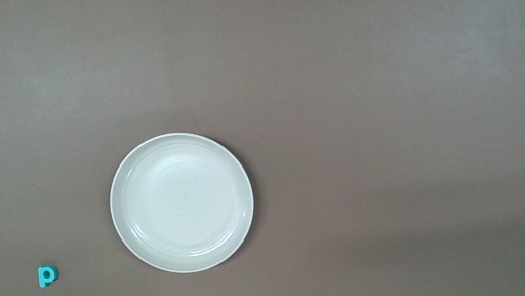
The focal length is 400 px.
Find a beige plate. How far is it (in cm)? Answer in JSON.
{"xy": [183, 204], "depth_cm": 56.8}
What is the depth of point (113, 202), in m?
0.546
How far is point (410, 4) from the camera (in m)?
0.529
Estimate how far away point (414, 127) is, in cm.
55.6
